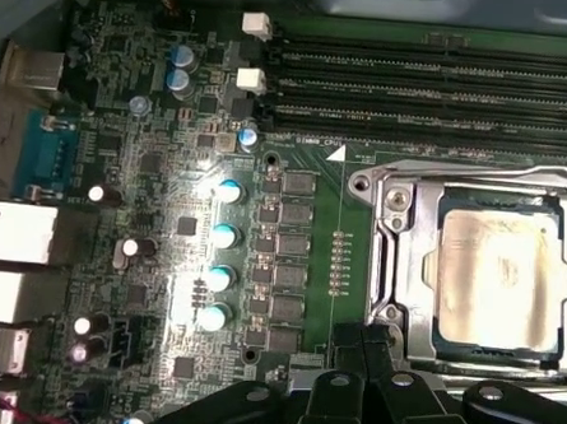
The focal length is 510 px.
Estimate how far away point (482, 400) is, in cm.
10.3
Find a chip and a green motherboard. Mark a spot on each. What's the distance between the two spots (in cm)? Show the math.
Chip: at (297, 183), depth ~ 17.1 cm
Green motherboard: at (165, 155), depth ~ 17.9 cm
Gap across the image ~ 4.8 cm
Depth gap = 17.9 - 17.1 = 0.8 cm
Distance = sqrt(gap across the image**2 + depth gap**2) = sqrt(4.8**2 + 0.8**2) = 4.9 cm
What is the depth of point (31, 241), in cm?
14.4
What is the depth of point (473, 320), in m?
0.161
